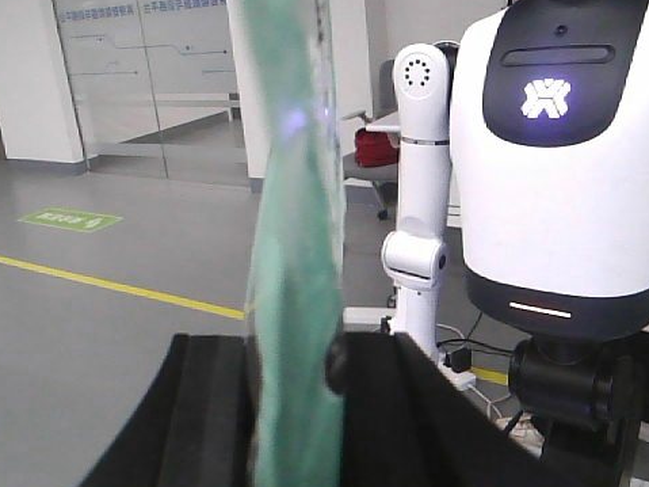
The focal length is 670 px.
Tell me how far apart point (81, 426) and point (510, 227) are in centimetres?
176.1

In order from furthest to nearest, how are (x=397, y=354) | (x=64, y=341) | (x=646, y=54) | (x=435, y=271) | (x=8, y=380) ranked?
(x=64, y=341) → (x=8, y=380) → (x=435, y=271) → (x=646, y=54) → (x=397, y=354)

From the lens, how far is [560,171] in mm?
818

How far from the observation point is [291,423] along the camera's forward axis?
0.084m

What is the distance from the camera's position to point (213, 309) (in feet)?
9.509

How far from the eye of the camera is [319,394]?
0.287 feet

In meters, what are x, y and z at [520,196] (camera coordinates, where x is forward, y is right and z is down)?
(0.854, 0.246, -0.060)

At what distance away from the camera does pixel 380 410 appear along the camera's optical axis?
0.306 ft

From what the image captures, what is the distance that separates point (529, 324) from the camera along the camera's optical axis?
90.2 cm

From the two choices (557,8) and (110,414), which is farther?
(110,414)

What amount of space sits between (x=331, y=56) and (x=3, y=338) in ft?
10.107

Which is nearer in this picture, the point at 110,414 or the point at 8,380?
the point at 110,414

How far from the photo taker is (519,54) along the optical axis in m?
0.849

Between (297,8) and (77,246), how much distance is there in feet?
13.301

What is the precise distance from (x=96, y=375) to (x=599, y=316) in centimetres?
203.6

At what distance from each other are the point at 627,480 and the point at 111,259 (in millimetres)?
2960

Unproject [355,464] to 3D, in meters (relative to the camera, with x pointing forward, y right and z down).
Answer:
(0.083, 0.004, 0.027)

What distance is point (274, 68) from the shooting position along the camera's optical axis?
80 millimetres

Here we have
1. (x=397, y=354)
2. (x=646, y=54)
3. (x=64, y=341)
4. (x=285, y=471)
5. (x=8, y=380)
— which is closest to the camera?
(x=285, y=471)

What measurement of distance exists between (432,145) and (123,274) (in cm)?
265.2

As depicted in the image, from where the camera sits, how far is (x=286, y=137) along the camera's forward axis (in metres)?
0.083

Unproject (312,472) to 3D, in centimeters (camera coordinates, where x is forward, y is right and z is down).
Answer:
(8.5, -0.2, 2.8)

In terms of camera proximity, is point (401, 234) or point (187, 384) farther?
point (401, 234)
